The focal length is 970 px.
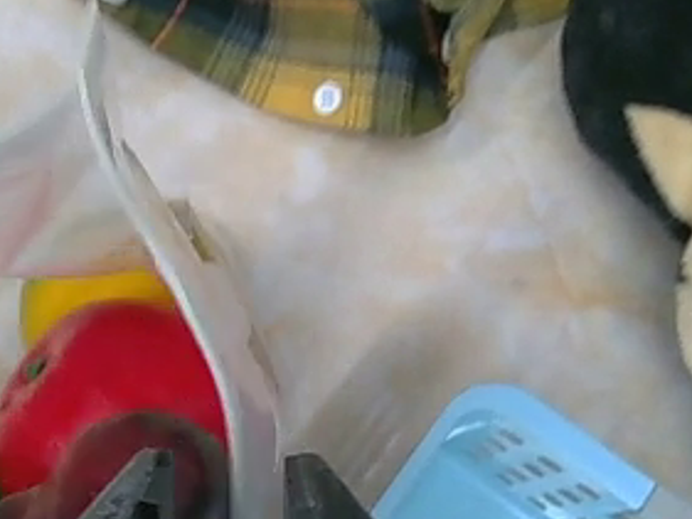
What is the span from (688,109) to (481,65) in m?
0.106

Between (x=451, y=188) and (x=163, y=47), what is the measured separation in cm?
13.1

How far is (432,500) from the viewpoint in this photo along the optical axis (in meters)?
0.368

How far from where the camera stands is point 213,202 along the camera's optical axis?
390mm

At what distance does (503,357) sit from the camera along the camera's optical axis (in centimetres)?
38.8

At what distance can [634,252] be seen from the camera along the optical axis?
40.6 cm

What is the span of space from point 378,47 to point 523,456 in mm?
166

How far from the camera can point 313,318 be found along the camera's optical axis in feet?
1.256

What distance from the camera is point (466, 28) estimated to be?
37.5cm

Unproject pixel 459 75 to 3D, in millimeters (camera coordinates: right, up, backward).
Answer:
(42, 69, -377)

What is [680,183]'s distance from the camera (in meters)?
0.349

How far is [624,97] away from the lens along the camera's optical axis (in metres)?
0.353

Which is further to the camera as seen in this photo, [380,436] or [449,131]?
[449,131]

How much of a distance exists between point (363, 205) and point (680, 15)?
0.135 metres

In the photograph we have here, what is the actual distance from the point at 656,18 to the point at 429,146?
0.105m

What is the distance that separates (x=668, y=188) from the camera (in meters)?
0.353

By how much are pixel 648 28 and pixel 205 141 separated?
0.560 ft

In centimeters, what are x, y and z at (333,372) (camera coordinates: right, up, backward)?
(-0.5, -4.5, -37.8)

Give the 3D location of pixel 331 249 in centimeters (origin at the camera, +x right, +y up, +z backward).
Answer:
(-0.7, 0.3, -39.1)
